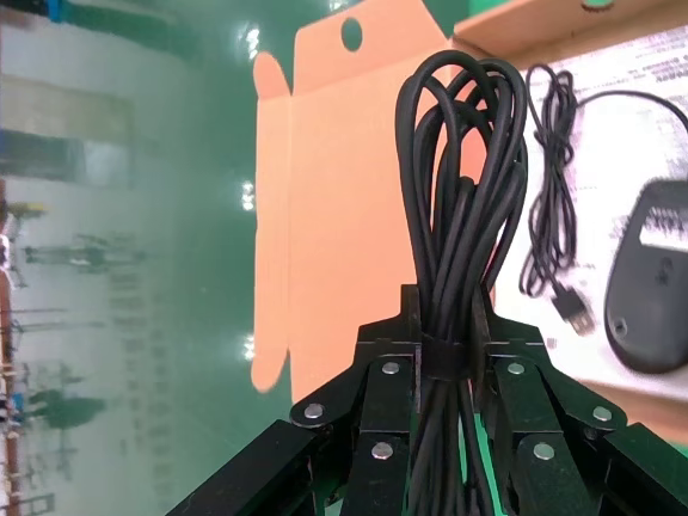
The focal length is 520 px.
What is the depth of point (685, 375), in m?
0.28
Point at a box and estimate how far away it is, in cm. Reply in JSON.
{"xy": [332, 232], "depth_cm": 42.8}
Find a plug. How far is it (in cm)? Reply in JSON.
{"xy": [569, 301], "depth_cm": 32.5}
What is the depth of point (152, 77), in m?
0.71
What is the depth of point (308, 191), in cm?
44.7
